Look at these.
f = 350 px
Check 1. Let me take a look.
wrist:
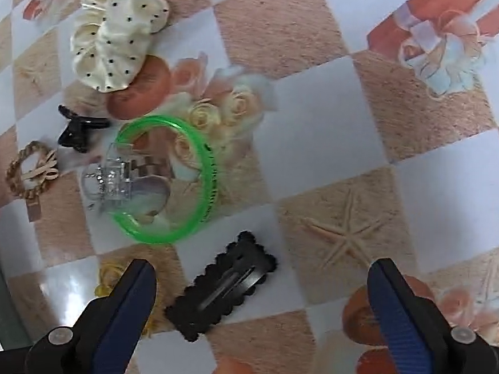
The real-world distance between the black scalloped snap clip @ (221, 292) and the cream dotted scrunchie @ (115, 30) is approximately 16.6 cm.
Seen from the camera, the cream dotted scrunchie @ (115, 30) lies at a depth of 18.1 cm.
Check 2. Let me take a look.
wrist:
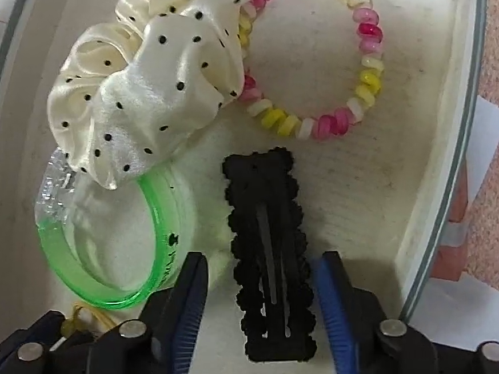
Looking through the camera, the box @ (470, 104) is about 8.8 cm away.
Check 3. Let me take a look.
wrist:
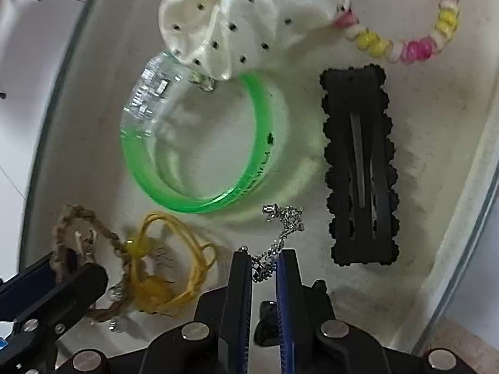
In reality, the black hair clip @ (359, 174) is 2.6 cm wide.
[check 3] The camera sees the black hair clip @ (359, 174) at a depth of 13.7 cm.
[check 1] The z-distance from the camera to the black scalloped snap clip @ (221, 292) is 19.6 cm.
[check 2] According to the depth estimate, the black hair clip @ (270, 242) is 12.8 cm from the camera.
